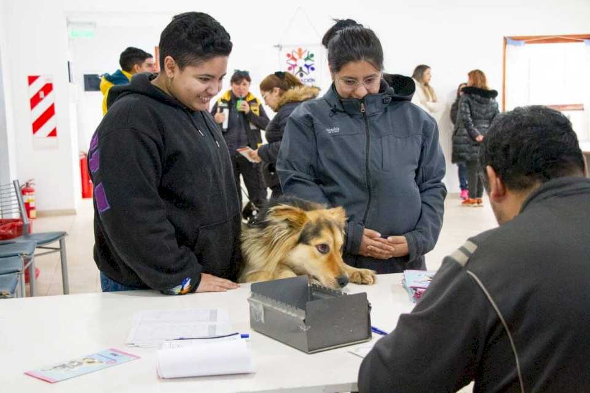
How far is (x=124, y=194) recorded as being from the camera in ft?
6.44

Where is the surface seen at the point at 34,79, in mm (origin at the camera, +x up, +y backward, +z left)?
(1506, -8102, 3357)

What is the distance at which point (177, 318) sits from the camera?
1.93m

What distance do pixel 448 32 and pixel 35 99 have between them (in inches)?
233

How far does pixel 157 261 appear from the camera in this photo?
204cm

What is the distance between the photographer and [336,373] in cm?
153

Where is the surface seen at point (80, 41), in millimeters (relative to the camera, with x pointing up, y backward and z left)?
(2770, -11234, 3830)

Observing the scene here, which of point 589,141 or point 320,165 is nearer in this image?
point 320,165

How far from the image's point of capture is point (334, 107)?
245 centimetres

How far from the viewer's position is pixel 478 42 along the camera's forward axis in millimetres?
9484

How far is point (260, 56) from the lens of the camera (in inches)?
350

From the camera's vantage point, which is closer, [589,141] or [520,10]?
[589,141]

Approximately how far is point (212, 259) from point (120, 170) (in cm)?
49

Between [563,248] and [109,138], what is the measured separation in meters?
1.39

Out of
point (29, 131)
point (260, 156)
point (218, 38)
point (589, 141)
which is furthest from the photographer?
point (29, 131)

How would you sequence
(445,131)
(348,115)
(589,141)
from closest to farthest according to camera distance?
1. (348,115)
2. (589,141)
3. (445,131)

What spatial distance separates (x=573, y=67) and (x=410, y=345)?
9924mm

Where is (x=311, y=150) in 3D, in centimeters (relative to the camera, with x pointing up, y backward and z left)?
(18, -247, -6)

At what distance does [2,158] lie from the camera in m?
6.71

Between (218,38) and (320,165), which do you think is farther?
(320,165)

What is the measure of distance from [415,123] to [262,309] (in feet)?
3.54

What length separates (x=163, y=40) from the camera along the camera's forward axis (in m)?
2.06
